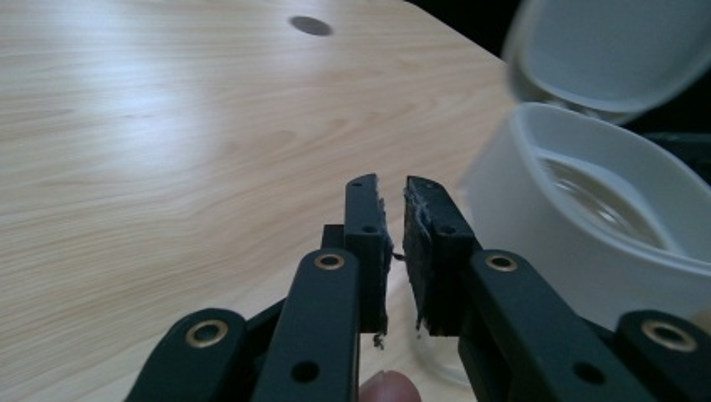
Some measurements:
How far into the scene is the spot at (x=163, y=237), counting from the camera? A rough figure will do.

approximately 0.17m

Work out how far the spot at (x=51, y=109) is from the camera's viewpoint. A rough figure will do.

approximately 0.21m

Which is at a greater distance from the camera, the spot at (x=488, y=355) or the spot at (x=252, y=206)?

the spot at (x=252, y=206)

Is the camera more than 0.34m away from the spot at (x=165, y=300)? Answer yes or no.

no

